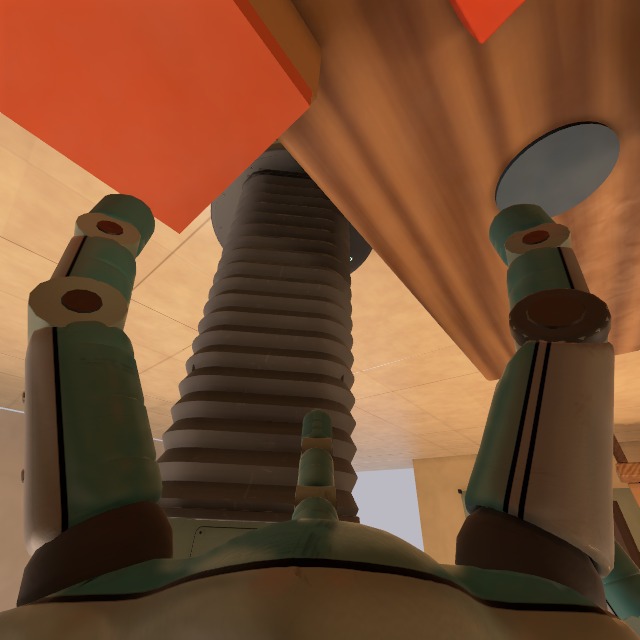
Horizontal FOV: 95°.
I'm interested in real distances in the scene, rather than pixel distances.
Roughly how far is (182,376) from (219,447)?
253.6 cm

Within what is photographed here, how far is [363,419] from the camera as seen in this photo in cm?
357.0

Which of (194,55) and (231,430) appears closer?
(194,55)

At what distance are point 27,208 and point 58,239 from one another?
164 millimetres

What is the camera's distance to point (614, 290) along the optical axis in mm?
426

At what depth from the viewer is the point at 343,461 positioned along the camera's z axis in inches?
17.09

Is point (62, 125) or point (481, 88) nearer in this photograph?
point (62, 125)

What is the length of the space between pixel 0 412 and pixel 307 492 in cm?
559.0

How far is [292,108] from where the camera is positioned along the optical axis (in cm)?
15.7

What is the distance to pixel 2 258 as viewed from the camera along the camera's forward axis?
148.2cm

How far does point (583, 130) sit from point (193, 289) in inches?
65.39

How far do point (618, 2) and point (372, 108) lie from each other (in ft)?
0.546

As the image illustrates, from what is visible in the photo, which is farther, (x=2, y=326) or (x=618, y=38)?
(x=2, y=326)

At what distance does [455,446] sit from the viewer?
459.1cm

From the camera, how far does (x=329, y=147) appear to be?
0.278 m

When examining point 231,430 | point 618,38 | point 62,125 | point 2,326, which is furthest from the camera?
point 2,326

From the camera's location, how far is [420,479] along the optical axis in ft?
17.665

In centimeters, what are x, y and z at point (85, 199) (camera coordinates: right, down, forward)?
(-94.6, -48.6, 118.2)

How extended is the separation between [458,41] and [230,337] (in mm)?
451

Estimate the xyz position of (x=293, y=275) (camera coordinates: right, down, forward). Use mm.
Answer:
(-54, -91, 602)

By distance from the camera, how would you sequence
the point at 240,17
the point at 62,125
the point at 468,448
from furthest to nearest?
the point at 468,448
the point at 62,125
the point at 240,17

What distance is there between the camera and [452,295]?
0.449 metres

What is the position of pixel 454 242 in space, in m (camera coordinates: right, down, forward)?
(0.168, -0.097, 0.365)
